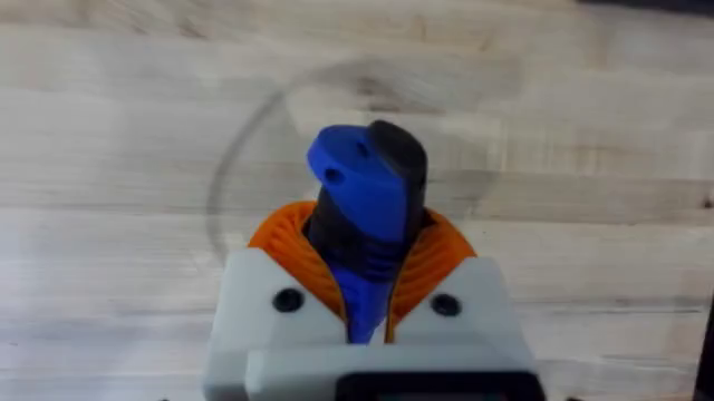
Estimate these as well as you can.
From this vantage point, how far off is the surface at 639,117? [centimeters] It's about 37.5 cm away.
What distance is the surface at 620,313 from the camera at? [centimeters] Its depth is about 41.5 cm.
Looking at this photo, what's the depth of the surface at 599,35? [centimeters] The camera is 35.3 cm from the surface at 599,35.
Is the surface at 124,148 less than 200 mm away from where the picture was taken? no
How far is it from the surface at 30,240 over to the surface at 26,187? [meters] About 0.042 m apart.
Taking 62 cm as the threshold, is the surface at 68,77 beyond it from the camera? no
